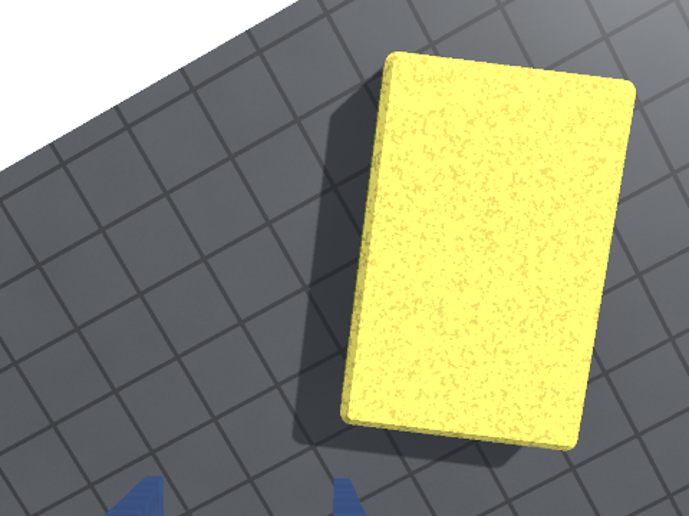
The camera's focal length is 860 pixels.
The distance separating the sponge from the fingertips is 8.3 cm.
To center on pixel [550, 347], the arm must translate right.
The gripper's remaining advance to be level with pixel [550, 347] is 4.8 cm.
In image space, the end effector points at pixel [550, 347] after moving up.
